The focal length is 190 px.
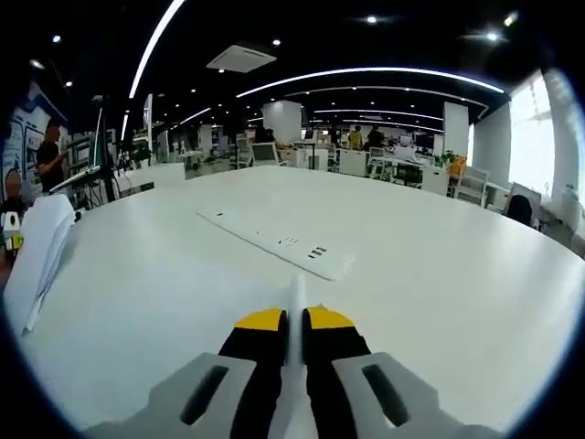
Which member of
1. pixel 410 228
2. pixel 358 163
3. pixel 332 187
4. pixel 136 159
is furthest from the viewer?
pixel 358 163

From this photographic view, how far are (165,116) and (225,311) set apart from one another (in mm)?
6282

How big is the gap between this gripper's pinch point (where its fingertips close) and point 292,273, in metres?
0.064

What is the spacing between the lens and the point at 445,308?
12.4 cm

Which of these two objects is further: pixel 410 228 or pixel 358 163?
pixel 358 163

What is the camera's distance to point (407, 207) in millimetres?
396

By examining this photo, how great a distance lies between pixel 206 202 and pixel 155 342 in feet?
1.179

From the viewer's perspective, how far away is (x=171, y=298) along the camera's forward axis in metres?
0.144

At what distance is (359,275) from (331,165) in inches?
219.06

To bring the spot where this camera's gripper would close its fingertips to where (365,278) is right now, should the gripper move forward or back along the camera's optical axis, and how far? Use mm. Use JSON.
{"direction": "forward", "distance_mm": 52}

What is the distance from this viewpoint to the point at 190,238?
10.04 inches

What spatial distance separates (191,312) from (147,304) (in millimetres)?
51

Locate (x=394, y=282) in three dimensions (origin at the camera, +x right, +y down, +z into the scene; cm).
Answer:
(10.3, 6.1, 17.0)

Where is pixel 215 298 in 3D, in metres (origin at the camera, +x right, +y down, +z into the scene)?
(-0.070, 0.068, 0.152)

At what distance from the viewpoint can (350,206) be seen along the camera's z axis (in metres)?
0.389

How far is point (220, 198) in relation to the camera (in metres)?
0.443

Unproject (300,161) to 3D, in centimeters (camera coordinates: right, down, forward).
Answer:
(12.6, -112.7, 344.0)

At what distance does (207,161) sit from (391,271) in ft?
17.551

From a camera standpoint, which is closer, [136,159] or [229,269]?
[229,269]

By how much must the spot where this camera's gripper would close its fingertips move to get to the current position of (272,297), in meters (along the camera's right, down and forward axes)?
(-0.029, 0.010, 0.031)

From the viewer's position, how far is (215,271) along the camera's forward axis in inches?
7.46

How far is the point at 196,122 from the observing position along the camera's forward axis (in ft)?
14.453

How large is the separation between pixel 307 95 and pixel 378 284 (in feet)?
19.761

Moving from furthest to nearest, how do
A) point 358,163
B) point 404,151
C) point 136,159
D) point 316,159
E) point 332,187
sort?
point 358,163
point 316,159
point 404,151
point 136,159
point 332,187

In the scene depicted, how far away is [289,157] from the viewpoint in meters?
3.396

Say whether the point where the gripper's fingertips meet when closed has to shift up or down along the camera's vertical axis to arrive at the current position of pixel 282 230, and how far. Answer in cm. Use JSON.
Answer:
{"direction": "up", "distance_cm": 4.3}

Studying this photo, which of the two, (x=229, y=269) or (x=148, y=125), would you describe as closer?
(x=229, y=269)
